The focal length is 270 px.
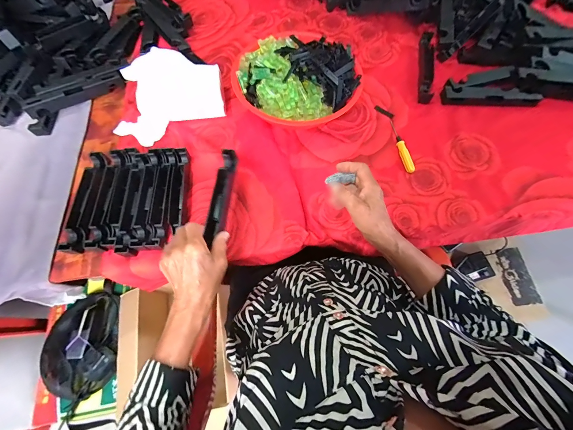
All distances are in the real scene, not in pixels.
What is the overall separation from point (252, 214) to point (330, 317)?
0.822ft

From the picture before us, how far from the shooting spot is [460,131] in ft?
1.87

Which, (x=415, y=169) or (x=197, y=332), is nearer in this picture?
(x=197, y=332)

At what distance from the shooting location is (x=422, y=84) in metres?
0.59

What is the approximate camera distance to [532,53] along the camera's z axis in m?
0.56

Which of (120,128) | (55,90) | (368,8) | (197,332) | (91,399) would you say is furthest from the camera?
(91,399)

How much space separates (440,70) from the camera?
624 mm

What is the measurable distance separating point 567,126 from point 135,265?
90.5cm

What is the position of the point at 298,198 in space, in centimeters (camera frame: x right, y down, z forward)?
(2.2, -3.0, 49.6)

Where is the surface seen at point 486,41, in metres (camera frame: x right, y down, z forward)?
(0.460, -0.398, 0.609)

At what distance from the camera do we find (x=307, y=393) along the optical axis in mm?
221

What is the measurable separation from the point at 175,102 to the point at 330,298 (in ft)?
1.60

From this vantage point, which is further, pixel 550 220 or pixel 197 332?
pixel 550 220

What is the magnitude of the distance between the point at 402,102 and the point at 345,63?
0.543 ft

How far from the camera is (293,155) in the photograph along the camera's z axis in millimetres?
531

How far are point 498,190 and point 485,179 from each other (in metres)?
0.03

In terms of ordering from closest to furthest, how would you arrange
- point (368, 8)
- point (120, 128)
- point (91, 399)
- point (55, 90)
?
point (120, 128) → point (55, 90) → point (368, 8) → point (91, 399)

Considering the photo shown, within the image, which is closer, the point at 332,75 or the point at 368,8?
the point at 332,75

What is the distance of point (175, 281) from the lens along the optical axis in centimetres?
33.8

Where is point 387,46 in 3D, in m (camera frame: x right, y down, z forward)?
(0.250, -0.416, 0.657)

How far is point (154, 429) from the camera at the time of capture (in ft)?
0.93

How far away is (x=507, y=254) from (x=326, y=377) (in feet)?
2.63

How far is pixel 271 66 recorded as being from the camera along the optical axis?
530mm
